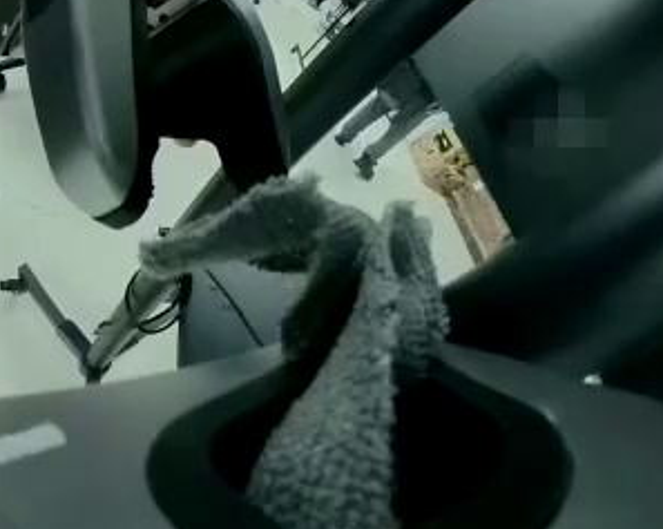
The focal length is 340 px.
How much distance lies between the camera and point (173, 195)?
3.993ft

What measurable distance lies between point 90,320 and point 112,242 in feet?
0.843

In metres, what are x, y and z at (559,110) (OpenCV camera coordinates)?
(0.150, -0.093, 0.174)

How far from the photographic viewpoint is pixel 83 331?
0.818 meters

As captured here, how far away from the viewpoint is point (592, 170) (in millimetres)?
156

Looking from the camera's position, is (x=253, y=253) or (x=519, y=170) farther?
(x=519, y=170)

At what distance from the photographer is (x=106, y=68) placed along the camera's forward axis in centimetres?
6.4

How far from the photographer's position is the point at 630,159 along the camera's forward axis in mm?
139

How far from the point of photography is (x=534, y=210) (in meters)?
0.181

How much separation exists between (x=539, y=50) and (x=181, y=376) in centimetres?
28.3

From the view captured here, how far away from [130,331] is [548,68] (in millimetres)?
608

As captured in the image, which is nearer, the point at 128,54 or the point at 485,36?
the point at 128,54

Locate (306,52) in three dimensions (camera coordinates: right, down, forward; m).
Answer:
(-0.271, -1.907, 2.670)

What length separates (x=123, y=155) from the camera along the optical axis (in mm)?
72

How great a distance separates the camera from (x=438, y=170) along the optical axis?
3130mm

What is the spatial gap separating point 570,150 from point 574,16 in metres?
0.118

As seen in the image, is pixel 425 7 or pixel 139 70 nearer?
pixel 139 70

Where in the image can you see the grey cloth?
(349, 353)
